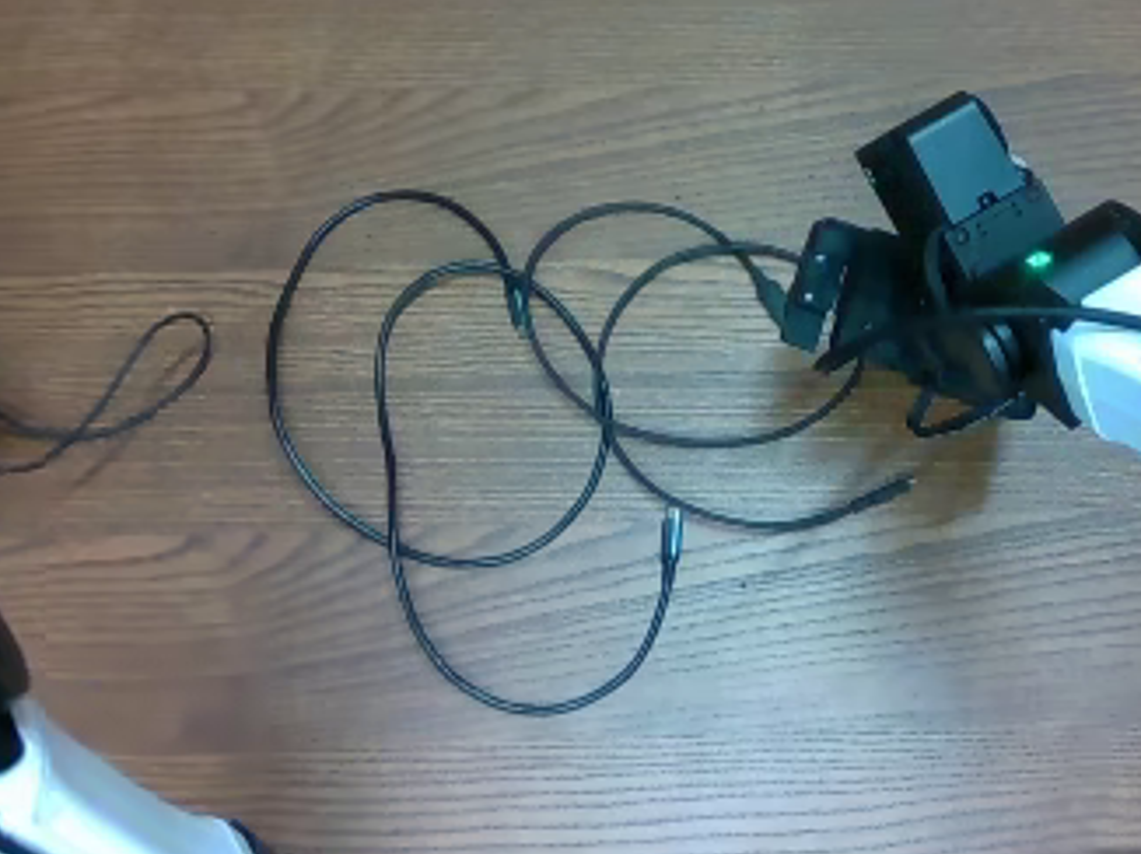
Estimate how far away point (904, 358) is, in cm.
79.3
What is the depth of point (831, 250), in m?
0.812
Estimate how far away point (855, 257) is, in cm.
79.7
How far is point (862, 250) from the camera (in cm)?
79.5
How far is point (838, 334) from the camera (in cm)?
78.8
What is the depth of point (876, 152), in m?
0.703
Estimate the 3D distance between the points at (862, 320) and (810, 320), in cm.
3.3
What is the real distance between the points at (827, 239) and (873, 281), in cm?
3.5
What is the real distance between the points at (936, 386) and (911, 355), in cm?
2.9
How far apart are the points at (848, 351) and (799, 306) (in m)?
0.036
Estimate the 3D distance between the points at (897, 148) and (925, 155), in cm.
2.3
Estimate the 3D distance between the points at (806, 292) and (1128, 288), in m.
0.235
